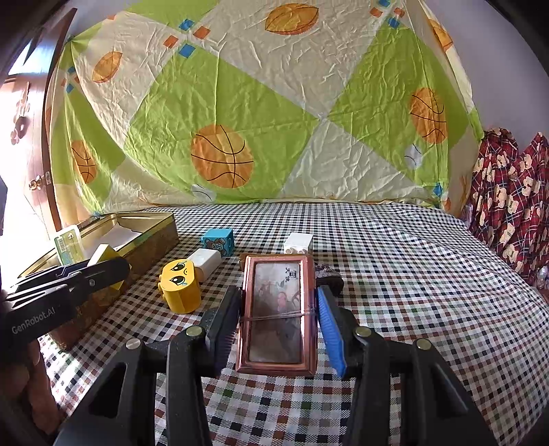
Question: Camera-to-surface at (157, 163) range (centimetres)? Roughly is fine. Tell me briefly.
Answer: 47 cm or so.

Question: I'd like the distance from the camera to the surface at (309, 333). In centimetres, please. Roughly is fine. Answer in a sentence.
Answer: Its depth is about 10 cm.

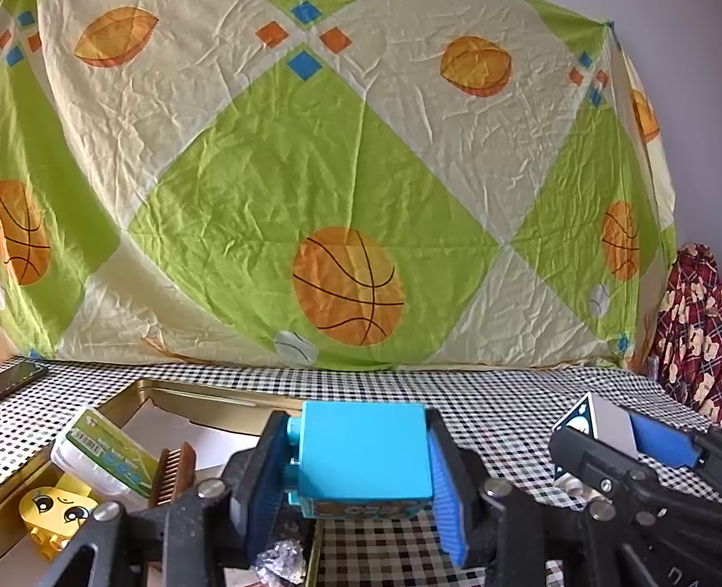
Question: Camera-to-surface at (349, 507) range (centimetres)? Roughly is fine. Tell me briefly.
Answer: 9 cm or so.

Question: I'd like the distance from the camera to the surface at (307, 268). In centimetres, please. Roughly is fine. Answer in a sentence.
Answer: Its depth is about 46 cm.

